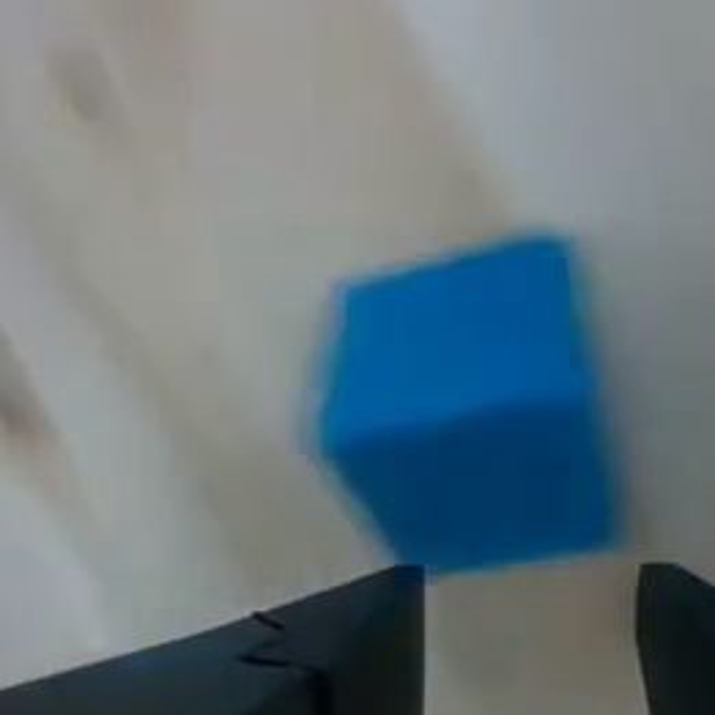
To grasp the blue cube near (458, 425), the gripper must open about 0.03 meters.
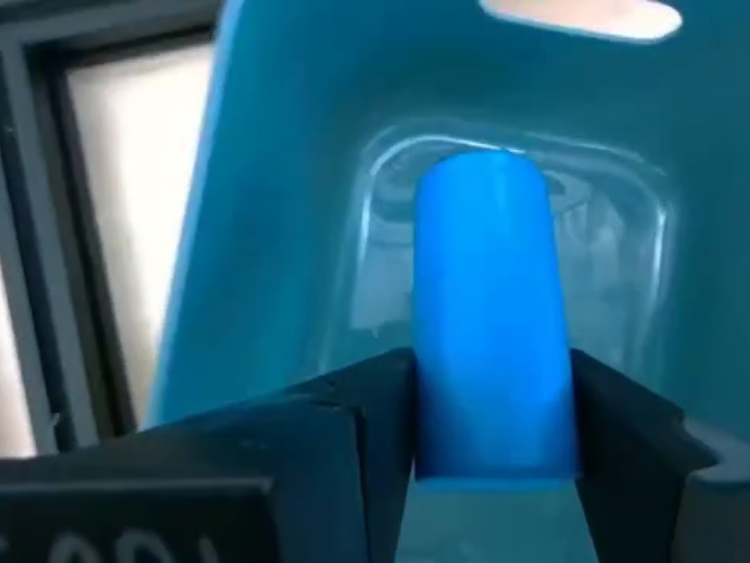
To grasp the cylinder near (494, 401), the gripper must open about 0.03 meters.
